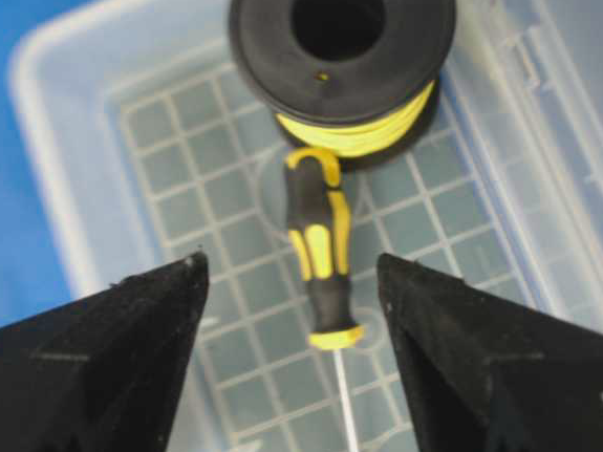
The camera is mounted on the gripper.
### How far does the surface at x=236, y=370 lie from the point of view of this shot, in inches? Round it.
Maybe 13 in.

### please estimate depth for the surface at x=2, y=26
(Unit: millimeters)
365 mm.

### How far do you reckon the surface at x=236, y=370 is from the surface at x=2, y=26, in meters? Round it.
The distance is about 0.22 m.

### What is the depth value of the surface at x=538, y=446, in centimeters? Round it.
Roughly 8 cm from the viewpoint.

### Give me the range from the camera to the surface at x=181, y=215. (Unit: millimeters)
That's 342 mm.

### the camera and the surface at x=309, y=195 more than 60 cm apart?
no

